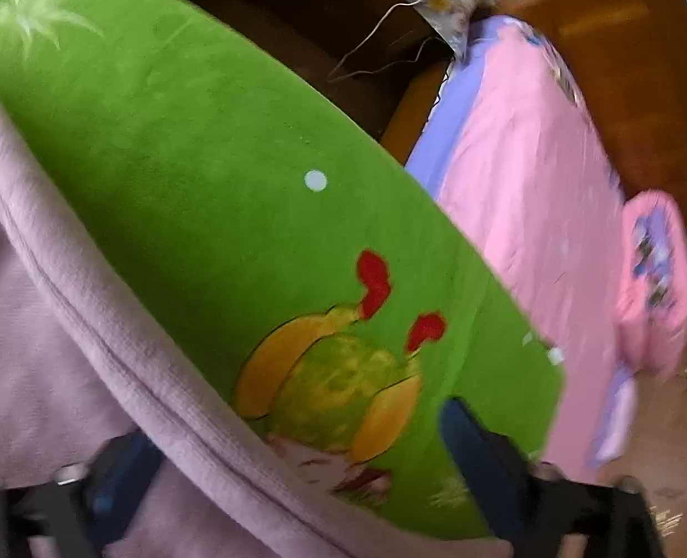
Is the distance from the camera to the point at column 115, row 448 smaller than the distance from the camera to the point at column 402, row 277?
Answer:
Yep
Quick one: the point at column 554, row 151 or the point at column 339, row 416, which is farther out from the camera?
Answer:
the point at column 554, row 151
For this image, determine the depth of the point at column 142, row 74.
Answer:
Approximately 10.4 centimetres.
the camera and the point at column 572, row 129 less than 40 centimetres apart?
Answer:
Nope
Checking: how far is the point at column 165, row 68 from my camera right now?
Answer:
Approximately 10.9 centimetres.
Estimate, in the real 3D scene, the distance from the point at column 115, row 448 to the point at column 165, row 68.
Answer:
Just about 13.9 centimetres.
